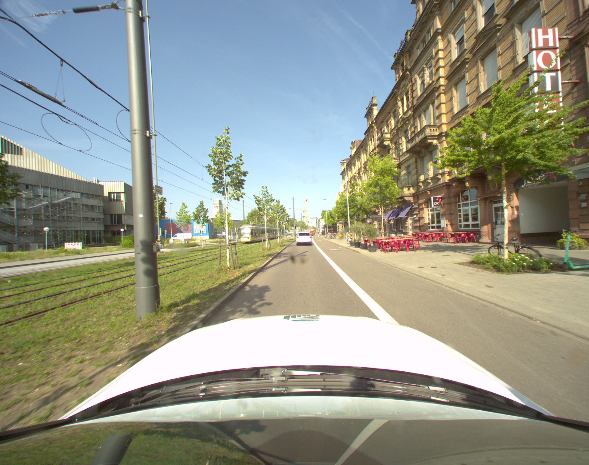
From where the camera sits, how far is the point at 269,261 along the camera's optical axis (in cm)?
1119

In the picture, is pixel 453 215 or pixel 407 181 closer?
pixel 453 215

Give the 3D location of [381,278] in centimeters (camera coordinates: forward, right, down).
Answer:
(704, 265, 148)

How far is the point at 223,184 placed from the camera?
31.0 ft

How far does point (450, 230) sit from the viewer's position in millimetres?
17122

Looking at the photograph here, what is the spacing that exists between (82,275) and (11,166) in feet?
17.3

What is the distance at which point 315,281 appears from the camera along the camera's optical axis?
6.79 meters

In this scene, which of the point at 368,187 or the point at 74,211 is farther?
the point at 74,211

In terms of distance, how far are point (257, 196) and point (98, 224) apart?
58338mm

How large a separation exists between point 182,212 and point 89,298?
37.5 meters

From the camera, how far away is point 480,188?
14.0 meters

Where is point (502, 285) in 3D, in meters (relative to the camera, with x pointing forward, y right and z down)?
(5.39, 5.00, 1.30)

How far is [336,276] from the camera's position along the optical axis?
7.51 meters

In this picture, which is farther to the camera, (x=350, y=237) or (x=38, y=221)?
(x=38, y=221)

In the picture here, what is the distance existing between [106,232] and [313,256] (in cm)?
6933

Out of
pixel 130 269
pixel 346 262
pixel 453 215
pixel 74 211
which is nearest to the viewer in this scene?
pixel 346 262

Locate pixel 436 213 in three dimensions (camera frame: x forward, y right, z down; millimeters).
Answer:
(19096, 11939, -1518)

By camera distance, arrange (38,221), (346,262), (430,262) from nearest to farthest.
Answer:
1. (430,262)
2. (346,262)
3. (38,221)

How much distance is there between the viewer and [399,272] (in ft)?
25.7

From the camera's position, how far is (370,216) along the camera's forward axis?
3560 centimetres

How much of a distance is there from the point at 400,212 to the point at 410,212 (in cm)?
296

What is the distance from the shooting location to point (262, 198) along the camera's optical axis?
18583 mm

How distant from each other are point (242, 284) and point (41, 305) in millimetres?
4786
